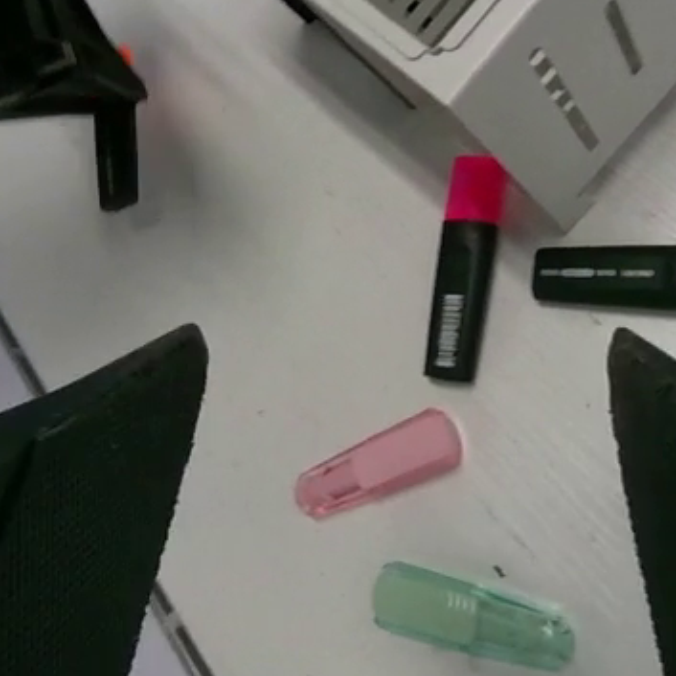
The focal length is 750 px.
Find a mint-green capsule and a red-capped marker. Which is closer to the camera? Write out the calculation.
Mint-green capsule: at (473, 615), depth ≈ 30.1 cm
Red-capped marker: at (466, 278), depth ≈ 33.9 cm
Compare the depths: 30.1 < 33.9
Closer to the camera: mint-green capsule
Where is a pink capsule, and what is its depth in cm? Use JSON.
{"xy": [382, 460], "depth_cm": 33.7}
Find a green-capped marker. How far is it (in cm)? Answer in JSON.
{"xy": [661, 278], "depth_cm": 30.1}
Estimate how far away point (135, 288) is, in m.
0.45
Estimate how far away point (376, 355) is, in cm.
36.5
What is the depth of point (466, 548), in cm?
32.1
